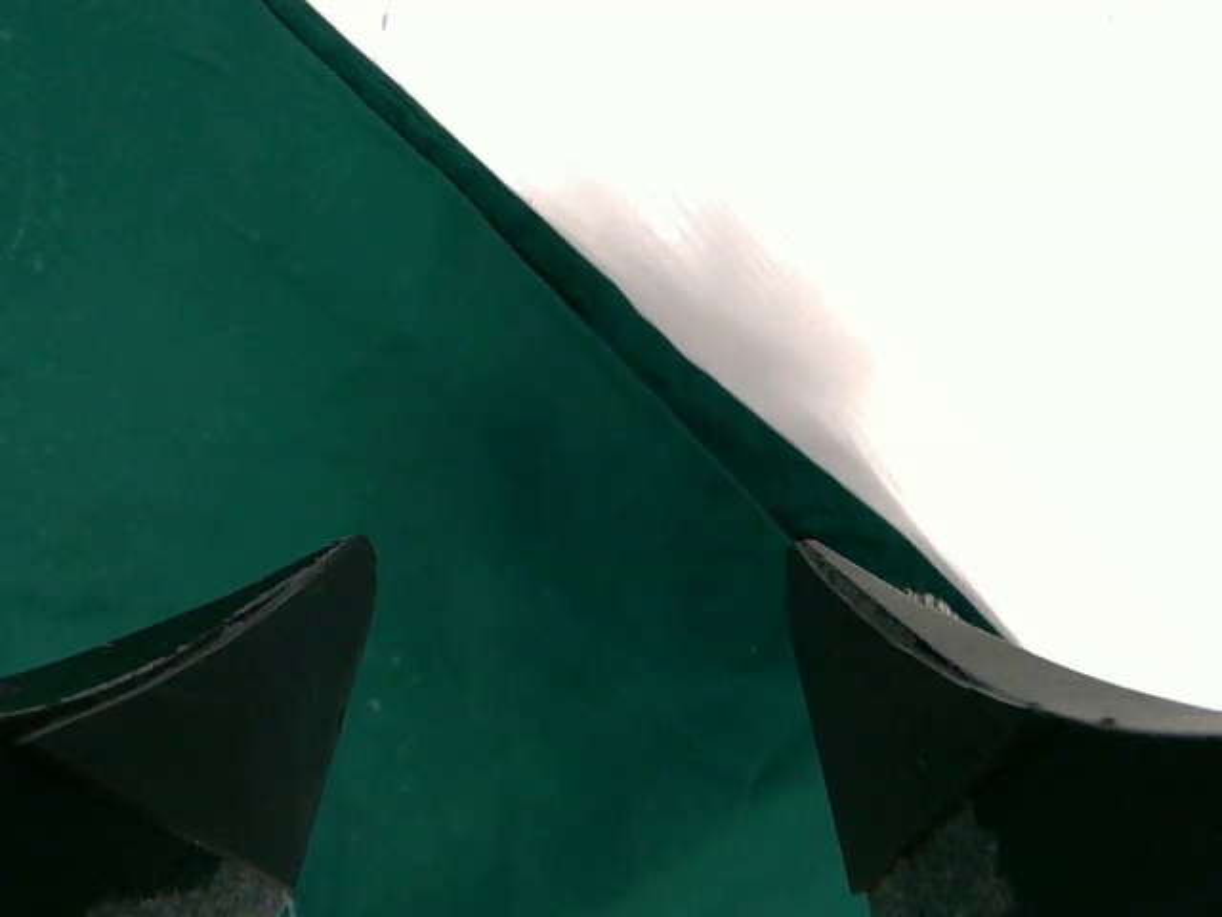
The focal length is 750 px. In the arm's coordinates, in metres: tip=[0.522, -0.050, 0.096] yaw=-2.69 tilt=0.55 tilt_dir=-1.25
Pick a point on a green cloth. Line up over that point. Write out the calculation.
Green cloth: at (291, 333)
Where the gripper would land: (574, 453)
Error right in the image ≈ -0.077 m
Error up in the image ≈ 0.032 m
Image right, in the arm's axes = (cos(yaw), sin(yaw)) = (cos(-2.69), sin(-2.69)) = (-0.900, -0.436)
Image up, in the arm's axes = (-sin(yaw), cos(yaw)) = (0.436, -0.900)
Move = error right × image right + error up × image up = -0.077 × (-0.900, -0.436) + 0.032 × (0.436, -0.900) = (0.083, 0.005) m
Goal = tip + move = (0.522, -0.050) + (0.083, 0.005) = (0.605, -0.045) m
Length of the move = √(0.083² + 0.005²) = 0.083 m
Lined up to begin with (within 0.02 m)? 0.083 ≥ 0.02, so no
